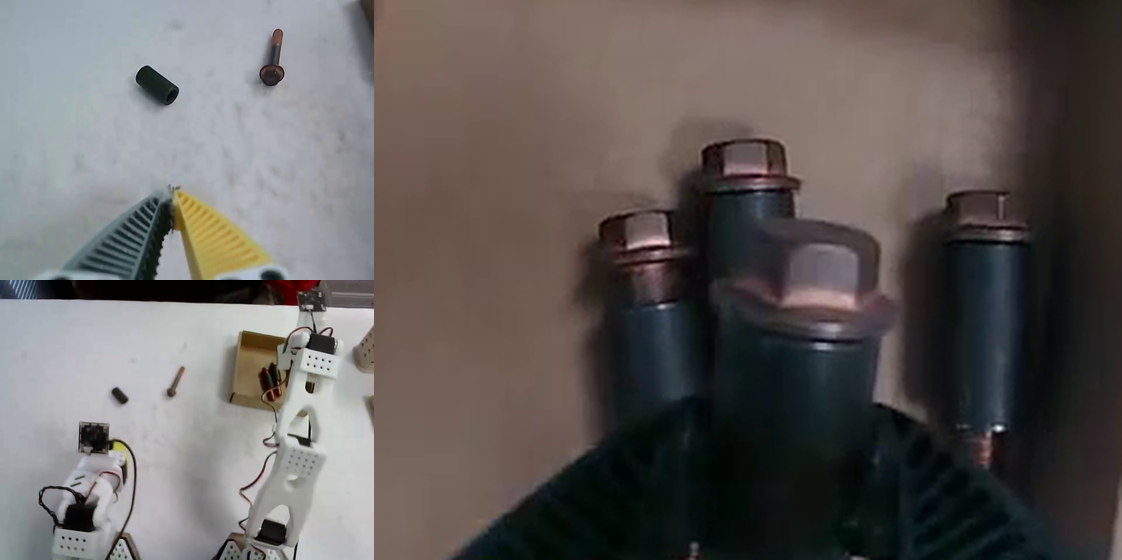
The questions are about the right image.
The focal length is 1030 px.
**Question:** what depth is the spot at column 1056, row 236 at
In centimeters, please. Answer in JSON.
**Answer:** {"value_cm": 21.3}

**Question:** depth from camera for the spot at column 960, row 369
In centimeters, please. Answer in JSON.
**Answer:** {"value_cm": 20.1}

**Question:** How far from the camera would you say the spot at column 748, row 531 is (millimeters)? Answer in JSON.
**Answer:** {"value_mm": 124}

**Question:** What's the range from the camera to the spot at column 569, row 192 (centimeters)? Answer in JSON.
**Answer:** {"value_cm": 21.2}

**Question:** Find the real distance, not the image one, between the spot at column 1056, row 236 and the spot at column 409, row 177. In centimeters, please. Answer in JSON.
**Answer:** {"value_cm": 13.3}

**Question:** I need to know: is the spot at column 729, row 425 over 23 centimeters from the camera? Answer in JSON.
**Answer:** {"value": false}

